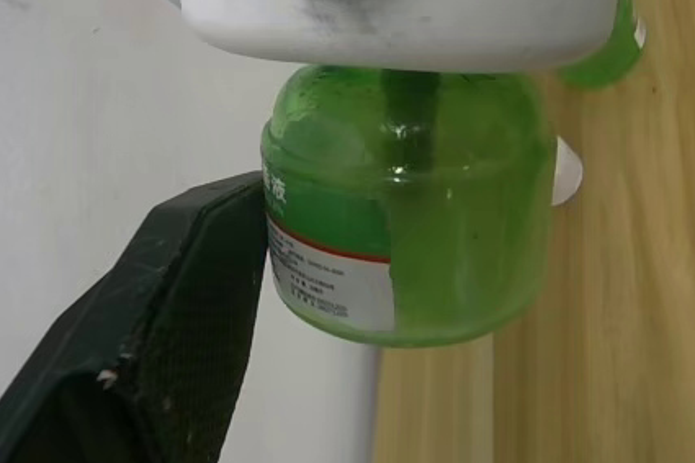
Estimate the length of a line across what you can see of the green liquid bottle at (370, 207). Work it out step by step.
Actual span: about 4.2 cm
Endpoints: (267, 203), (548, 215)
Span in the image = sqrt((548 - 267)^2 + (215 - 203)^2) = 281 px
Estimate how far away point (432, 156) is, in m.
0.086
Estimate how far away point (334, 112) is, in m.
0.088
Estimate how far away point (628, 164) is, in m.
0.267
